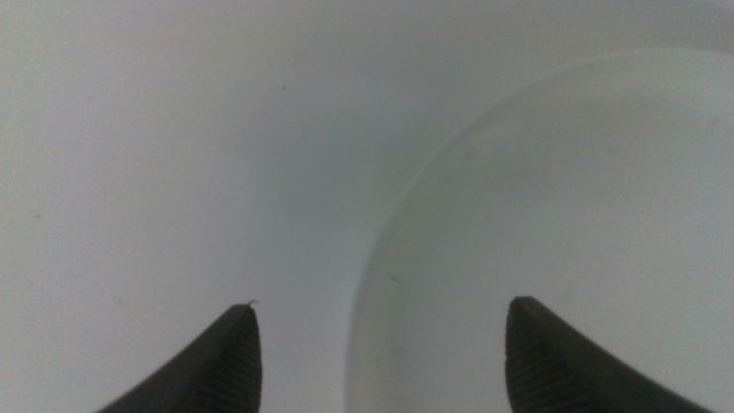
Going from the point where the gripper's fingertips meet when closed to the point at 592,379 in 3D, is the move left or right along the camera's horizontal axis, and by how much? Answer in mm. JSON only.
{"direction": "right", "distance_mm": 31}

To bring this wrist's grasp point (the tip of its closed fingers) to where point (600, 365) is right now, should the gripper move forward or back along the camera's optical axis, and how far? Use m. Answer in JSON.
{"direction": "back", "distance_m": 0.034}

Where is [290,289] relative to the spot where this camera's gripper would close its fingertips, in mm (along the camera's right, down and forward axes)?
(-28, -5, 45)

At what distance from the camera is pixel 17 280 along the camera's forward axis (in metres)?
0.157

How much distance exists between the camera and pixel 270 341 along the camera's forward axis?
0.164 m

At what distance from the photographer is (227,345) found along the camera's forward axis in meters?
0.096

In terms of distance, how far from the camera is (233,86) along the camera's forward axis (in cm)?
16.1

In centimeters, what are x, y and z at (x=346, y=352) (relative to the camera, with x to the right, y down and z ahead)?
(-0.6, 4.7, 16.7)

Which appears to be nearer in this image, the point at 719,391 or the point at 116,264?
the point at 116,264

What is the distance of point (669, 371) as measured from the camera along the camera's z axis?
0.581 ft

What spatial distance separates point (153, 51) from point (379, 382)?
0.410 feet

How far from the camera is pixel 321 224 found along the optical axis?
0.540 feet

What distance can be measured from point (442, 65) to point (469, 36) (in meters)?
0.013

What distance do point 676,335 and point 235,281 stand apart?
0.485 feet

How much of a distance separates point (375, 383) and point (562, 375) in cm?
8.8

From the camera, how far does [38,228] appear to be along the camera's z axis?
156mm

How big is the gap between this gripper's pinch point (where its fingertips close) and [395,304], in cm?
4.8

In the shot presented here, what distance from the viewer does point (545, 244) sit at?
169mm

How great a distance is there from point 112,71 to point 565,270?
0.509ft

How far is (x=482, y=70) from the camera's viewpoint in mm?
168

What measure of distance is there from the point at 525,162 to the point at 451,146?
25 millimetres

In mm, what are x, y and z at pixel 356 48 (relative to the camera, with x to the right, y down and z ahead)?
(-3, -50, 165)

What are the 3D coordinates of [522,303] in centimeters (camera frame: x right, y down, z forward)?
(3.4, 2.1, 11.3)
